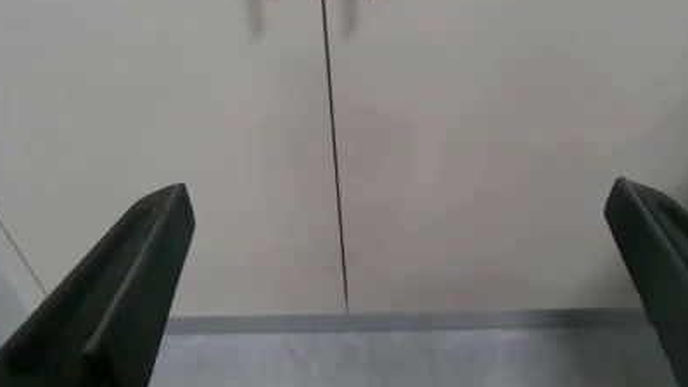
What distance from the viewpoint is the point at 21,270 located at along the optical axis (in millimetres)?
725

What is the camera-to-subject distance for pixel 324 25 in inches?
20.32

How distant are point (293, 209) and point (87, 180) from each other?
22.8cm

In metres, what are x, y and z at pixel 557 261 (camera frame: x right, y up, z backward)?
(0.279, -0.089, -0.725)

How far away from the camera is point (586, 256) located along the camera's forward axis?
71.9cm

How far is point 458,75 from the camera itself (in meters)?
0.55

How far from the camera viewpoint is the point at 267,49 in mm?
530

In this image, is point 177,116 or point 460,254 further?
point 460,254

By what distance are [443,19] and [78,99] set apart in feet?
1.17

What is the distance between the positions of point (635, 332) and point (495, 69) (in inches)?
22.71

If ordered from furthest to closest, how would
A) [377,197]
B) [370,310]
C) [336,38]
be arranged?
[370,310]
[377,197]
[336,38]

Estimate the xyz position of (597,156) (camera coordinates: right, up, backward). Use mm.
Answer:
(276, 40, -609)

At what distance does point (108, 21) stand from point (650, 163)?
57.0 centimetres

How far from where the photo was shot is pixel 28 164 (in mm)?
615

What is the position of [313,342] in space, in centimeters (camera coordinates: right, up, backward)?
(-4.8, -24.2, -90.6)

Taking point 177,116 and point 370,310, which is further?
point 370,310

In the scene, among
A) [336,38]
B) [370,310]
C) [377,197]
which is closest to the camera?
[336,38]

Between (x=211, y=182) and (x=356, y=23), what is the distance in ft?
0.80

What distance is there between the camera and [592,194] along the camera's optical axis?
64.4 cm

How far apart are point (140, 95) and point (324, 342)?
508 mm

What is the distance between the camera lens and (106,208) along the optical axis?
65.7cm

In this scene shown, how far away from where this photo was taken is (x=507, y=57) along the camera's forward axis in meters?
0.53

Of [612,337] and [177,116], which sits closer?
[177,116]
